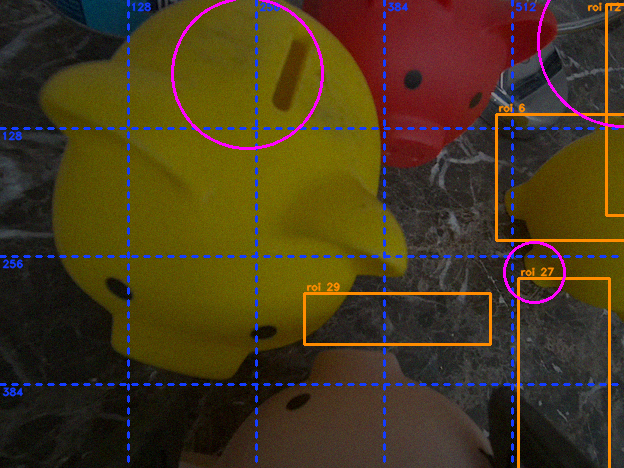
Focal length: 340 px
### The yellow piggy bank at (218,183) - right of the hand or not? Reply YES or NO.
NO.

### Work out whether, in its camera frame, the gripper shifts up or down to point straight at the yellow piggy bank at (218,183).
Up.

